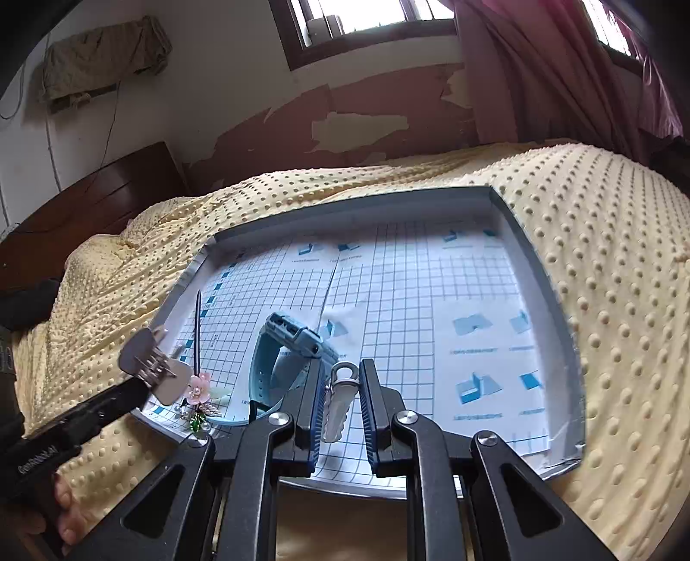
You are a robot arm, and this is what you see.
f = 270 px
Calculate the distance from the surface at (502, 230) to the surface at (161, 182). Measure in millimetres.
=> Just about 1523 mm.
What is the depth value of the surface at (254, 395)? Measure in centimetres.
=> I'd say 15.3 cm.
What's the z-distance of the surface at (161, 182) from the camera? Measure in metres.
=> Estimated at 1.080 m.
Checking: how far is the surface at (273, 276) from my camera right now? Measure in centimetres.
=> Depth: 26.1 cm.
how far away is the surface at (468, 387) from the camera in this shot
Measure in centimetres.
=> Around 14.0 cm.
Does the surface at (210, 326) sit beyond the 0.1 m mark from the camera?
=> yes
